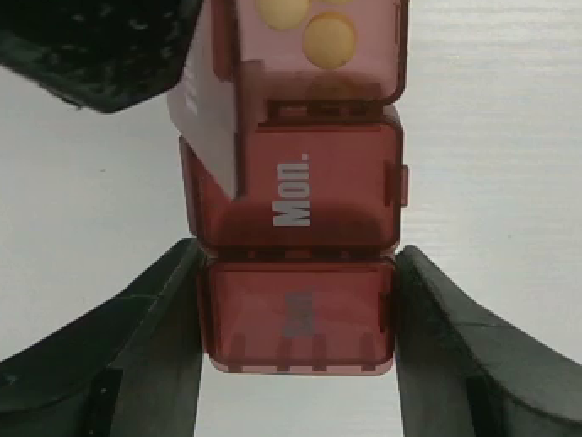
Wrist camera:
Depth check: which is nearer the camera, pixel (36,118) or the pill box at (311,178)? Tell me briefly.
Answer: The nearer one is the pill box at (311,178).
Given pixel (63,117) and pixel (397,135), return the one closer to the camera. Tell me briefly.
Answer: Pixel (397,135) is nearer the lens.
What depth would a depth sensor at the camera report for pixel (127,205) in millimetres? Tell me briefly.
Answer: 267 mm from the camera.
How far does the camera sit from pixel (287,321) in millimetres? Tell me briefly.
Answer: Roughly 133 mm.
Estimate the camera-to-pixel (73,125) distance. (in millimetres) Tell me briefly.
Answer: About 255 mm from the camera.
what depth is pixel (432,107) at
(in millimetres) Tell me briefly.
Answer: 244 mm or so.
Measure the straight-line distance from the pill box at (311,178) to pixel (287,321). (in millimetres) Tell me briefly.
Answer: Somewhere around 32 mm.
